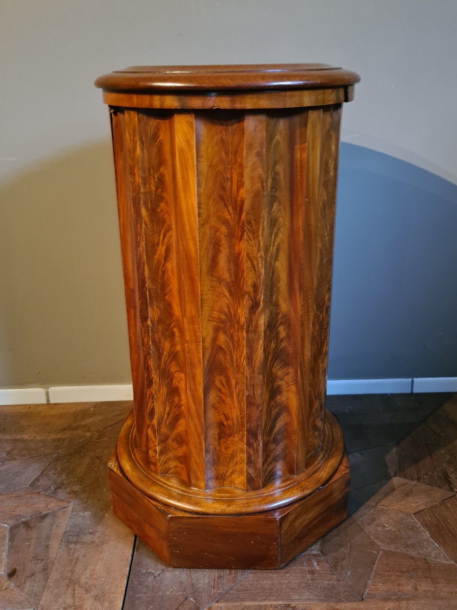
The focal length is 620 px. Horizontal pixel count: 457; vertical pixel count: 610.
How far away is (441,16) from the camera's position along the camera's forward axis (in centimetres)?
187

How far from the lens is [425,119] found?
1.98 m

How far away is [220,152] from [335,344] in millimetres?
1189

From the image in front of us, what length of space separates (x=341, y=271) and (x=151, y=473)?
38.9 inches

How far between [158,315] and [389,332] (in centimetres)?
111

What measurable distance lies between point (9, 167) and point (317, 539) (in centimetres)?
148

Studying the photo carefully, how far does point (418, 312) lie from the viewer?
7.36 ft

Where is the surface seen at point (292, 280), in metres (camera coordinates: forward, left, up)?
(1.43, -0.15, 0.06)

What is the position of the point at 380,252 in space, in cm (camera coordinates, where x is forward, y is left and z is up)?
(215, -53, 18)

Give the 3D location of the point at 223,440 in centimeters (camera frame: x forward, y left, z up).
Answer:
(154, 1, -34)

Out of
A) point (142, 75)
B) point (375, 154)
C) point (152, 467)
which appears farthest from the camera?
point (375, 154)

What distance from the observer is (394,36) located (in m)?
1.88

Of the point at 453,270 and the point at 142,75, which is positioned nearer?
the point at 142,75

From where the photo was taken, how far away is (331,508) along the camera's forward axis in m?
1.66

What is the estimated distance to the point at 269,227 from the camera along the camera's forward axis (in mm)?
1355

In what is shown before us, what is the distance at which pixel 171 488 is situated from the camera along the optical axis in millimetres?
1584

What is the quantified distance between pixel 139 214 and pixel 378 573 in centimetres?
107

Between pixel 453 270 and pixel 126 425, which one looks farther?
pixel 453 270

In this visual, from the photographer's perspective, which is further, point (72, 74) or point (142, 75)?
point (72, 74)

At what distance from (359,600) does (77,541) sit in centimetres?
75

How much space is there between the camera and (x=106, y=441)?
6.87 feet

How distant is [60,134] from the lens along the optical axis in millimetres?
1952

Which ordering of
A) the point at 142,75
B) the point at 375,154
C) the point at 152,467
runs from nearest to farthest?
the point at 142,75, the point at 152,467, the point at 375,154
